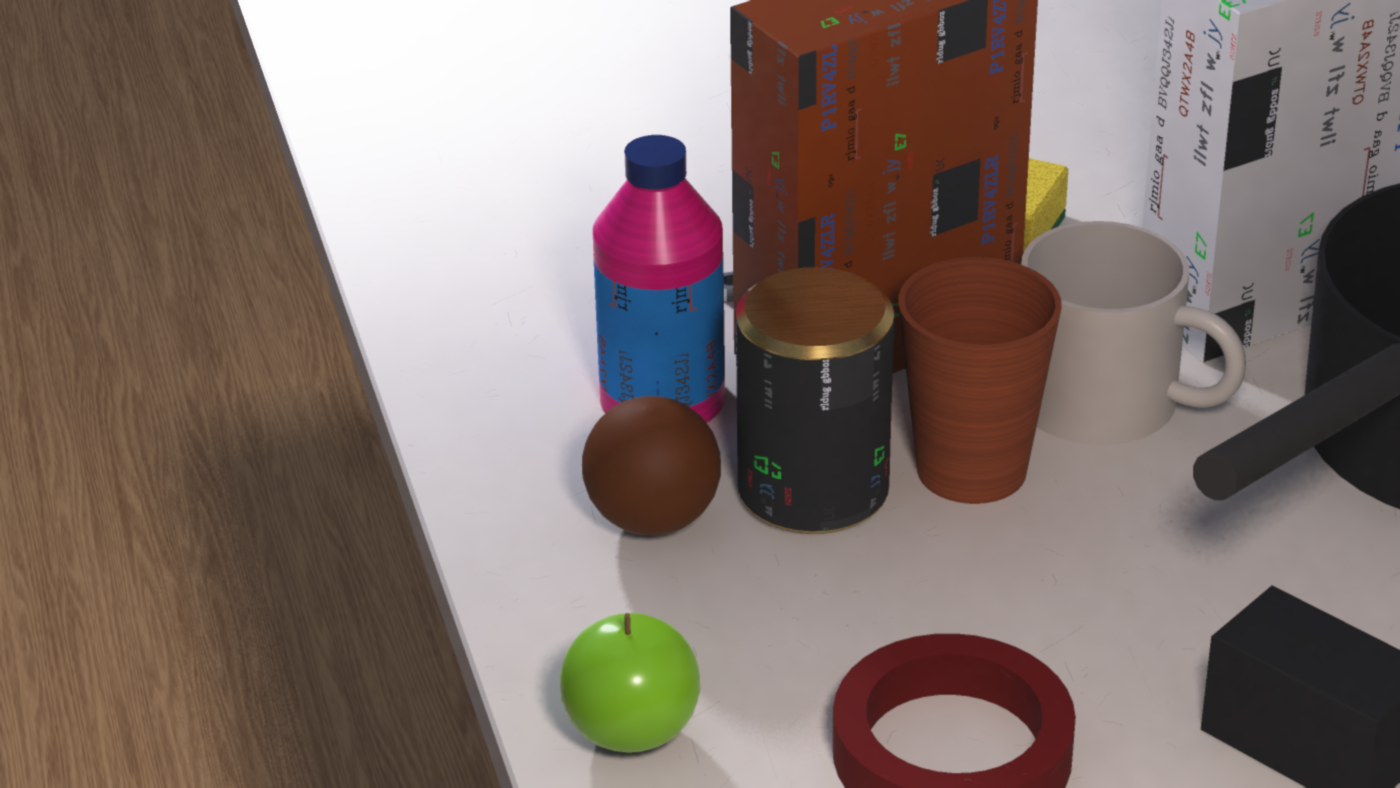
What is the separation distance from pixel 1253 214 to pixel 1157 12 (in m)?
0.38

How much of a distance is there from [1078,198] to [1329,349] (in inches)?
10.47

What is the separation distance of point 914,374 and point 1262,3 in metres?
0.24

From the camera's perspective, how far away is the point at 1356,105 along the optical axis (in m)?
1.45

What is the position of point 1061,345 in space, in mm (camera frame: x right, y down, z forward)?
(177, -24, 1413)

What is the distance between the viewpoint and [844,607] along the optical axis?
1341mm

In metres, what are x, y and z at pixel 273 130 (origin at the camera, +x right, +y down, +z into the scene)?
(-0.469, -0.290, 3.171)

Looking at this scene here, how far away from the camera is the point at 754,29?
1.38 metres

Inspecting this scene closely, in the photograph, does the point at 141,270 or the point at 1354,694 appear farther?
the point at 141,270

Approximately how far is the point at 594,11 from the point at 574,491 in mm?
493

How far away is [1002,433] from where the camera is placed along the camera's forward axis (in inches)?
54.07

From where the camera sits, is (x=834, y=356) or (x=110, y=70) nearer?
(x=834, y=356)

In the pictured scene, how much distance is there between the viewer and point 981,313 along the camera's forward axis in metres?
1.41

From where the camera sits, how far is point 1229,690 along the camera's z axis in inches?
48.97

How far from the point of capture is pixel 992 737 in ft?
4.16

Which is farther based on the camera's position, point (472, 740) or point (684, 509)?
point (472, 740)

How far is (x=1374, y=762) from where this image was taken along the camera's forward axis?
1206 mm
